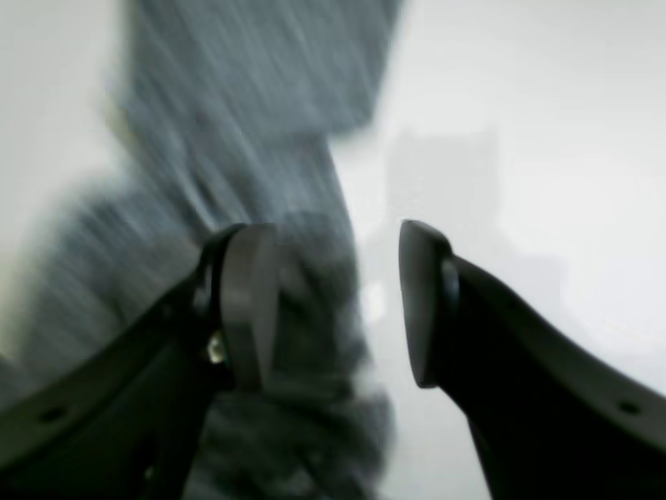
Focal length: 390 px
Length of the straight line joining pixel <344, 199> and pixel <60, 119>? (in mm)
114 millimeters.
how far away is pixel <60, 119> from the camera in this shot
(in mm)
148 millimeters.
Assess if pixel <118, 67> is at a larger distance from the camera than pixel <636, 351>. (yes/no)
Yes.
